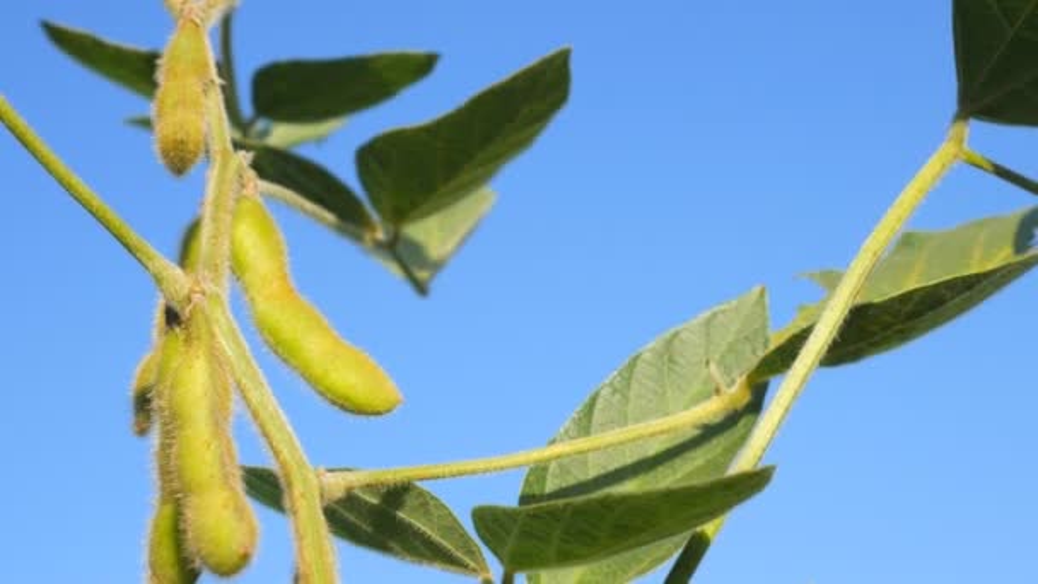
To grasp the small pod at (207, 455), what opening width is needed, in centimeters?
1.2 centimetres
Work out how long the small pod at (207, 455) is. Measure in centimeters.
4.6 centimetres
Give an estimate of the overall length of the plant stem at (550, 451). Measure in centimeters.
8.5 centimetres
Quick one: depth of the plant stem at (550, 451), in centimeters?
44.7 centimetres
